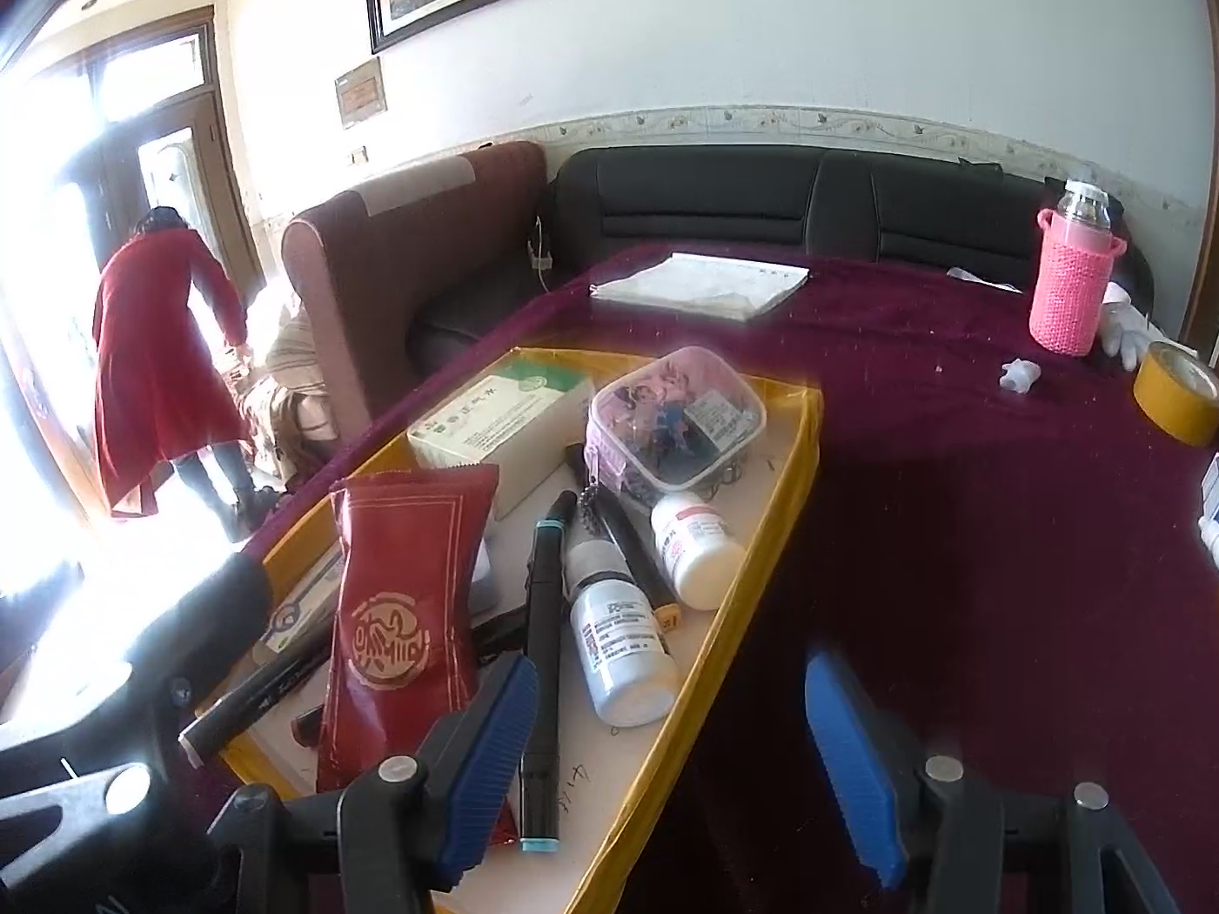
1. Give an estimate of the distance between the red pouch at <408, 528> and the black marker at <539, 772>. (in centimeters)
about 11.5 centimeters
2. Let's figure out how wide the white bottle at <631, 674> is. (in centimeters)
about 3.2 centimeters
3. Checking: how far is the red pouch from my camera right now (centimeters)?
about 21.2 centimeters
